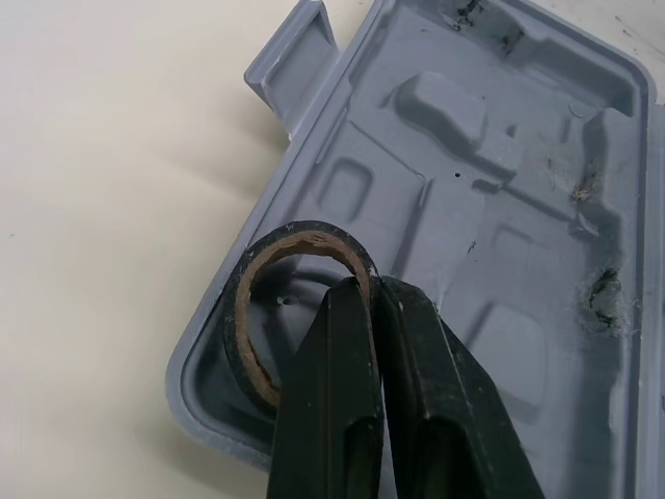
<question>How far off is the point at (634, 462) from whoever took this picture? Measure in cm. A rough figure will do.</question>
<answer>11</answer>
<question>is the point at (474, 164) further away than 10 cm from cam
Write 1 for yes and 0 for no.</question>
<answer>1</answer>
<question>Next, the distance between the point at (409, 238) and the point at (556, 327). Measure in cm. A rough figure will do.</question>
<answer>6</answer>
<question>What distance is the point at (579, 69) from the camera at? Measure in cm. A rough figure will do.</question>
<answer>18</answer>
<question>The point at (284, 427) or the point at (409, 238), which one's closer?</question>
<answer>point at (284, 427)</answer>
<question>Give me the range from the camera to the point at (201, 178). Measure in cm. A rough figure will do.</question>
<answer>13</answer>
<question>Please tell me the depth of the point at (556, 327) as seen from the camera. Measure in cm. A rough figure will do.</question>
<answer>14</answer>
